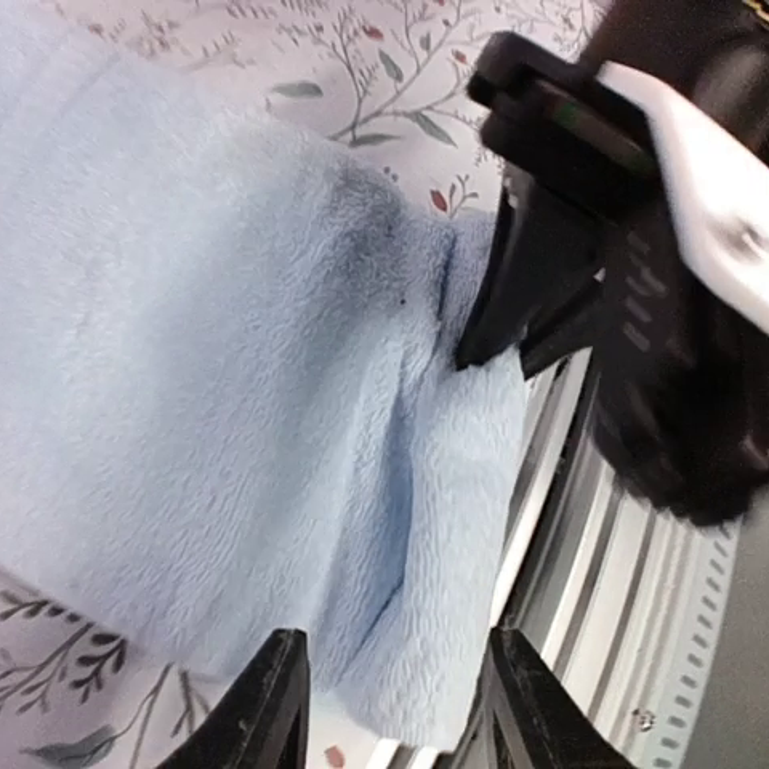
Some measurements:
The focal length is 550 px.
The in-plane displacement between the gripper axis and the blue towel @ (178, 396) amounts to 6.1 centimetres to the left and 2.0 centimetres up.
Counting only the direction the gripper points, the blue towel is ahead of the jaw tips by 6.5 centimetres.
